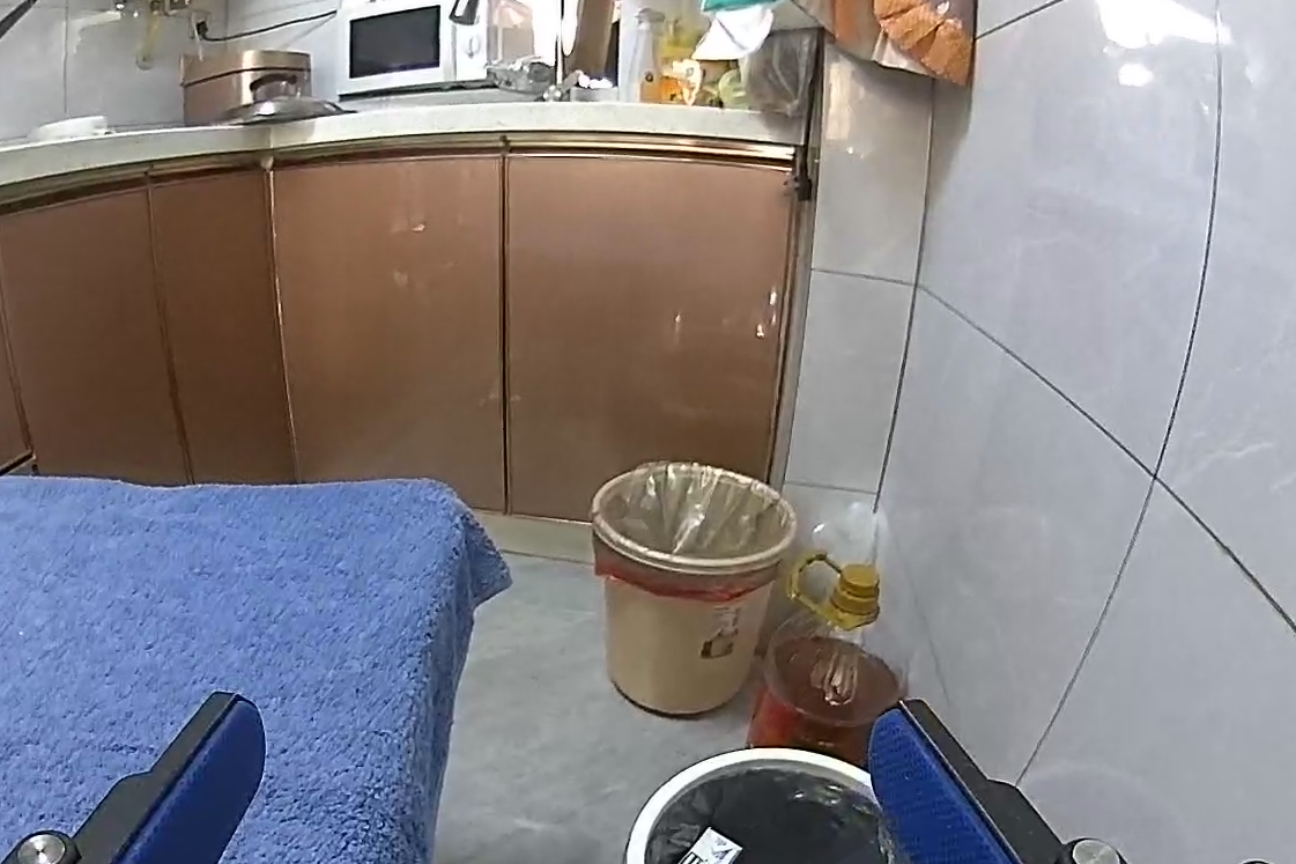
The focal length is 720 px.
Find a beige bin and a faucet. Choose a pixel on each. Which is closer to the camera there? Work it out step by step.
Beige bin: at (664, 622), depth: about 89.4 cm
Faucet: at (465, 12), depth: about 115.9 cm
Compare the depths: 89.4 < 115.9
Closer to the camera: beige bin
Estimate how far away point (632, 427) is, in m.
1.203
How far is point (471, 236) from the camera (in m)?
1.113
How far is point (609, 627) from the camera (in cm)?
98.3
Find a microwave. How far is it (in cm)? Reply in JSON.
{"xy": [407, 43], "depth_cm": 146.5}
